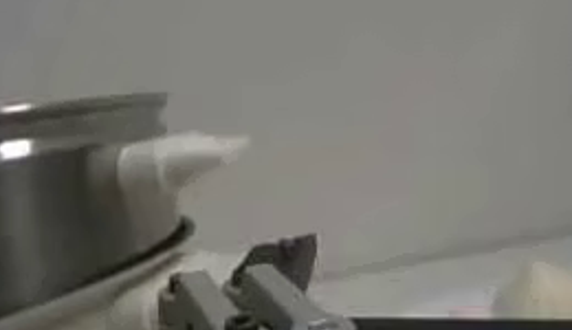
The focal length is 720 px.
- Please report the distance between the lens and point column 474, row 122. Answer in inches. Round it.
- It's about 29 inches away.
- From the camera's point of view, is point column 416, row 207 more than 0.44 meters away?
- Yes
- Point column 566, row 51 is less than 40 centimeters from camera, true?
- No
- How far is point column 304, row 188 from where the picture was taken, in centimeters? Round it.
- About 75 centimeters from the camera.
